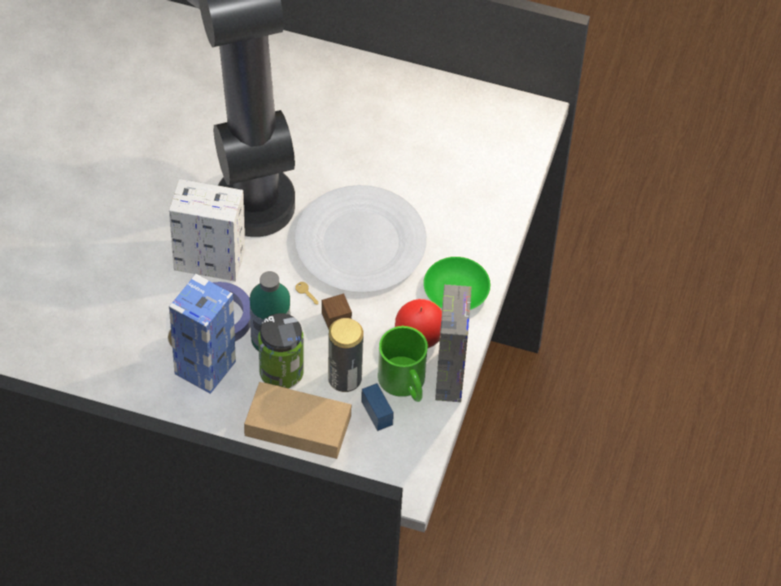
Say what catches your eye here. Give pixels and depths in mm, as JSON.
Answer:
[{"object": "box", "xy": [298, 420], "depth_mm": 3578}]

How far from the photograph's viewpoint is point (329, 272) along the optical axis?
376.4 cm

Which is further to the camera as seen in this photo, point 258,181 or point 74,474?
point 258,181

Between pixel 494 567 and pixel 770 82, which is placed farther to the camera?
pixel 770 82

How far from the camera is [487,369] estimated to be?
4.597 metres

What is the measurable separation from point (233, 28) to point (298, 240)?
1.440 feet

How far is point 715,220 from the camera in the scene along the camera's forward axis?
4819mm

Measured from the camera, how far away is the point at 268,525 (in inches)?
125.97

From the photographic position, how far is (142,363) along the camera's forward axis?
3670mm

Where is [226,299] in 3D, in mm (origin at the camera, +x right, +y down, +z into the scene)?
(-243, 10, 3514)

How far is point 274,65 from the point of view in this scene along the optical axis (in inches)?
158.17

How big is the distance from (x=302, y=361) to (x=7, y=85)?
768mm

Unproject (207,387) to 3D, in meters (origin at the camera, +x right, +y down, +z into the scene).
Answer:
(-0.282, 0.145, 3.631)

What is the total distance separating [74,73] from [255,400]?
74.2cm

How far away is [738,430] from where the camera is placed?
4.535 metres

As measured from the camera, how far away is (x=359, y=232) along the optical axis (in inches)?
150.37

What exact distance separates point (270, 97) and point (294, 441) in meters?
0.529

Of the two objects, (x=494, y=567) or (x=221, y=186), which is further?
(x=494, y=567)
